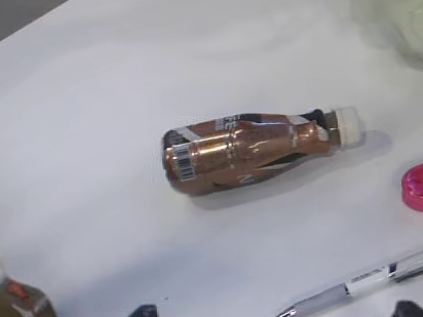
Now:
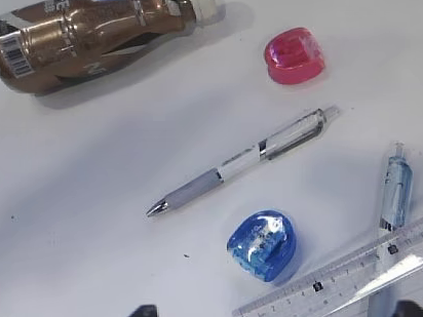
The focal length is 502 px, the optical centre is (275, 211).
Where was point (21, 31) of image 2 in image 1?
[192, 142]
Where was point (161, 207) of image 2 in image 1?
[289, 314]
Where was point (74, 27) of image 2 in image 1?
[236, 143]
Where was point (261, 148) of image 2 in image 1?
[391, 270]
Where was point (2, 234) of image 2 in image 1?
out of view
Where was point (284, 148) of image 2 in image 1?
[414, 273]
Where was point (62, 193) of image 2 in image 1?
[201, 286]
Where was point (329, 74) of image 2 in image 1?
out of view
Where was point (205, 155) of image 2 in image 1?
[335, 269]
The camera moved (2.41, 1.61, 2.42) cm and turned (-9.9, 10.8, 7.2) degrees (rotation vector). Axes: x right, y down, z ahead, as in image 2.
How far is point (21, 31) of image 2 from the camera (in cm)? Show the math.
In image 1: (192, 142)
Lens distortion: small
Corrected for the turn = (192, 142) rotated by (9.9, -10.8, -7.2) degrees = (70, 63)
Parallax in x = 70 - 21 = 49 px
Pixels from centre = 70 - 275 = -205 px
Depth = (focal length * move right - pixels from centre * move ahead) / parallax = (502 * 2.41 - (-205) * 2.42) / 49 = (1209.82 - (-496.1)) / 49 = 1705.92 / 49 = 34.8 cm
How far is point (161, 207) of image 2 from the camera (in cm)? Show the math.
In image 1: (289, 314)
Lens distortion: small
Corrected for the turn = (289, 314) rotated by (9.9, -10.8, -7.2) degrees = (202, 230)
Parallax in x = 202 - 161 = 41 px
Pixels from centre = 202 - 275 = -73 px
Depth = (focal length * move right - pixels from centre * move ahead) / parallax = (502 * 2.41 - (-73) * 2.42) / 41 = (1209.82 - (-176.66)) / 41 = 1386.48 / 41 = 33.8 cm
